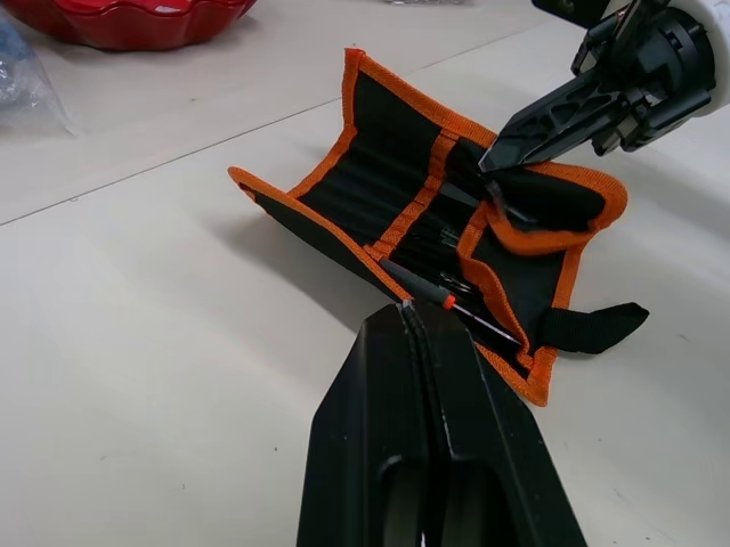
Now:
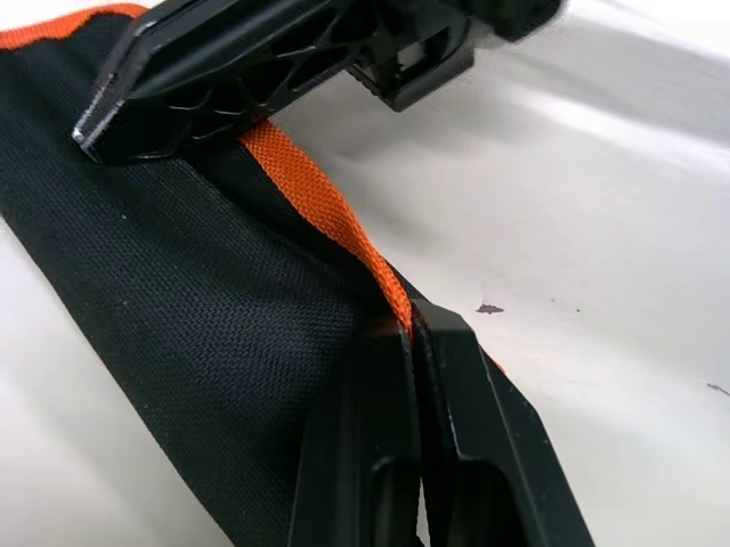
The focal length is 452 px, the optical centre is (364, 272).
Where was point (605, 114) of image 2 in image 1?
[661, 212]
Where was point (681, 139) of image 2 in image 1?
[705, 232]
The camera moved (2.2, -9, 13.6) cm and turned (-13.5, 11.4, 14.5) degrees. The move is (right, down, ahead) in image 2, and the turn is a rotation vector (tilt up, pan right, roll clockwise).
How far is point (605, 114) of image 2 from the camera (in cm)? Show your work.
Same point in image 1: (661, 212)
Lens distortion: small
With the camera's turn undone = (661, 212) rotated by (13.5, -11.4, -14.5) degrees = (527, 49)
Parallax in x = 527 - 605 = -78 px
Pixels from centre = 527 - 364 = 163 px
Depth = (focal length × move right - pixels from centre × move ahead) / parallax = (452 × 2.2 - 163 × 13.6) / (-78) = (994.4 - 2216.8) / (-78) = -1222.4 / (-78) = 15.7 cm
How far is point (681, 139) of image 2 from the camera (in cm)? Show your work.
Same point in image 1: (705, 232)
Lens distortion: small
With the camera's turn undone = (705, 232) rotated by (13.5, -11.4, -14.5) degrees = (567, 61)
Parallax in x = 567 - 681 = -114 px
Pixels from centre = 567 - 364 = 203 px
Depth = (focal length × move right - pixels from centre × move ahead) / parallax = (452 × 2.2 - 203 × 13.6) / (-114) = (994.4 - 2760.8) / (-114) = -1766.4 / (-114) = 15.5 cm
